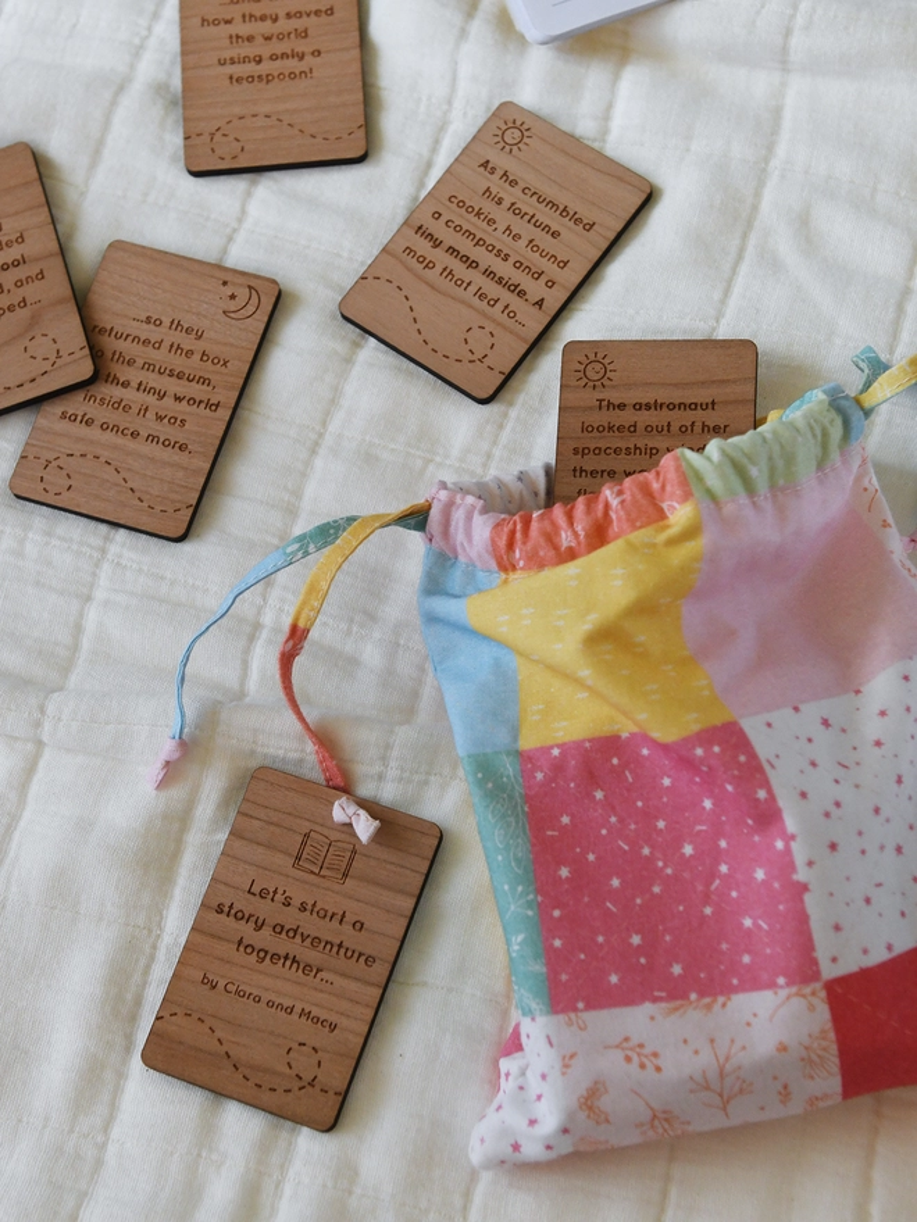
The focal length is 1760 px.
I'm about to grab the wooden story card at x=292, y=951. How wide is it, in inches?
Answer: approx. 2.0 inches
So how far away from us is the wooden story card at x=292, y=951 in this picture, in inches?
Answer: approx. 17.3 inches
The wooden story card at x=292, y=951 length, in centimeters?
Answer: approx. 8.0 centimeters
